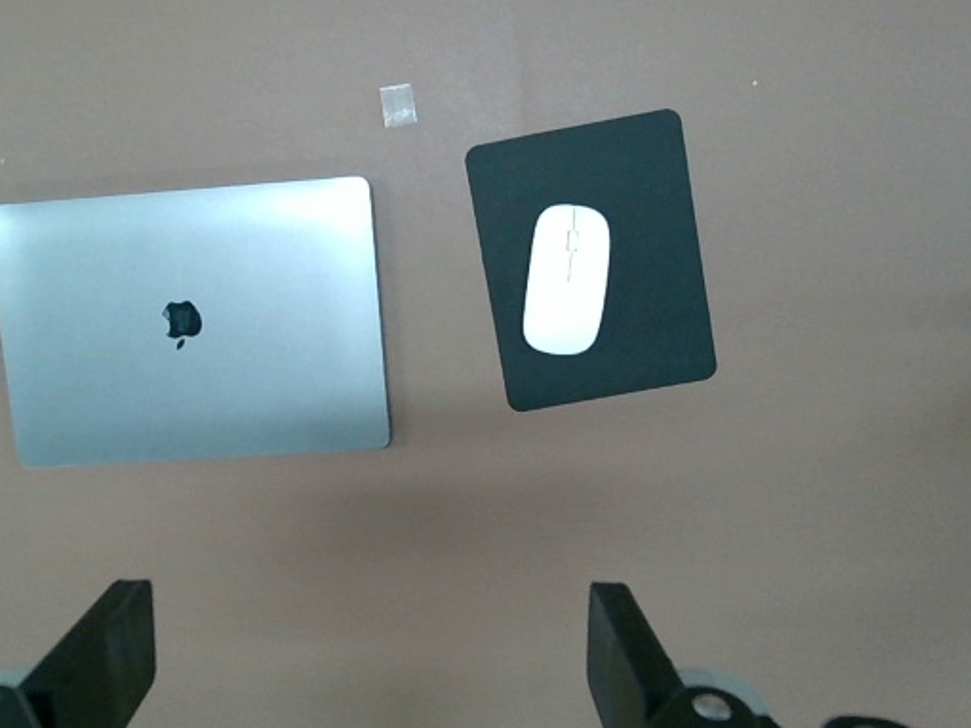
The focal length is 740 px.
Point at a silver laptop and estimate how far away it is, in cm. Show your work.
Pixel: (198, 323)
Endpoints: (2, 341), (379, 311)
Size in the image = √((379 - 2)² + (341 - 311)²) = 378 px
Real size ≈ 30.2 cm
Distance from the camera = focal length · real size / size in the image = 740 · 30.2 / 378 = 59.1 cm
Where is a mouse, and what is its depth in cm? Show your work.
Pixel: (572, 241)
Endpoints: (559, 355), (576, 203)
Size in the image = √((576 - 559)² + (355 - 203)²) = 153 px
Real size ≈ 11.6 cm
Distance from the camera = focal length · real size / size in the image = 740 · 11.6 / 153 = 56.1 cm
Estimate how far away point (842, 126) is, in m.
0.543
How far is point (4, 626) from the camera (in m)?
0.624
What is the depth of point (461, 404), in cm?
58.1
